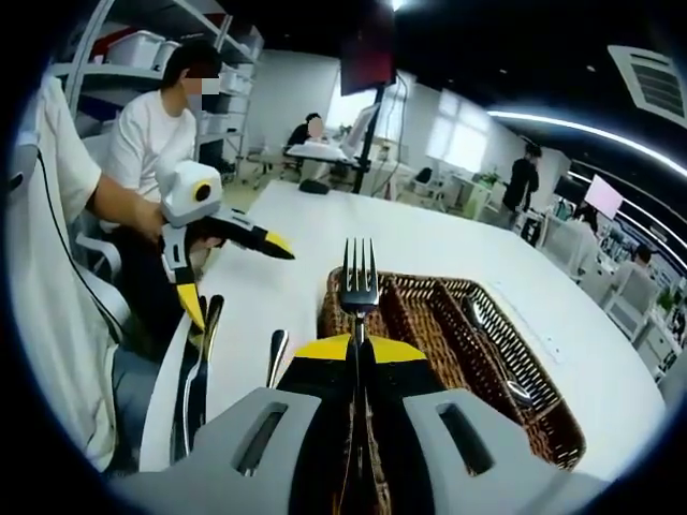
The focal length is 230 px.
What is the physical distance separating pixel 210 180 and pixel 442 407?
28.3 cm

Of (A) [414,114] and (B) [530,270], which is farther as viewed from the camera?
(A) [414,114]

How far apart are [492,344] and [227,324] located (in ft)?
1.203

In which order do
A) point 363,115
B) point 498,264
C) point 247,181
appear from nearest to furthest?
point 498,264 → point 363,115 → point 247,181

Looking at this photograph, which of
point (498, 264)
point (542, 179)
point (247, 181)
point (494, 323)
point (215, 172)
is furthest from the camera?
point (542, 179)

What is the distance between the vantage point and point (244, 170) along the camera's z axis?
3.047 metres

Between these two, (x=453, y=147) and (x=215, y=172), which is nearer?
(x=215, y=172)

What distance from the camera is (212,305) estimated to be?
9.28 inches

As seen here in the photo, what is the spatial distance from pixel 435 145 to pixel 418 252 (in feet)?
12.869

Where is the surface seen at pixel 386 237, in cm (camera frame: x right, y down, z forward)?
(7.7, -0.7, 54.6)

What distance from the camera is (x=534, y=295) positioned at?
17.66 inches

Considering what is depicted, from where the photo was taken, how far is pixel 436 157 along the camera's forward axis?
12.562 feet

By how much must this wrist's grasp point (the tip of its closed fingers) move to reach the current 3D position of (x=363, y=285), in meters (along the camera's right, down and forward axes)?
(-0.006, -0.028, 0.005)

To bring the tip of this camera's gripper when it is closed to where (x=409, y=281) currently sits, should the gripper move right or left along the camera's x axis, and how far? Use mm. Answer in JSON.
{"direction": "right", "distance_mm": 68}

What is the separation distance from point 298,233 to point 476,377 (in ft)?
1.336

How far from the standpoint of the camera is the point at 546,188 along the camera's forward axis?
131.31 inches

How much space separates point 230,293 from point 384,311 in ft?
0.699

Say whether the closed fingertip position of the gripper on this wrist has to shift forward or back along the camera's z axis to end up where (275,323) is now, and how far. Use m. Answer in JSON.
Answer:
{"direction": "forward", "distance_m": 0.121}

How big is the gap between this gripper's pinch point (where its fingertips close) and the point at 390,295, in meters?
0.173

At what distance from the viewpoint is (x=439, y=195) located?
388.4 cm

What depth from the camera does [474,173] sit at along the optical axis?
13.034 feet

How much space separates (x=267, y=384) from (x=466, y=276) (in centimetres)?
44.7

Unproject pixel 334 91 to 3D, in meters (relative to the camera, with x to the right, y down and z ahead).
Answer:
(-0.340, -2.427, 3.117)

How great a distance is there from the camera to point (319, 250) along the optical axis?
423 millimetres

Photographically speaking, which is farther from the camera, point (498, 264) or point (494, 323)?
point (498, 264)

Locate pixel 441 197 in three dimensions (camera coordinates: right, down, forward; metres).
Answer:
(1.583, -0.780, 3.898)

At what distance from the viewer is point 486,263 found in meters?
0.553
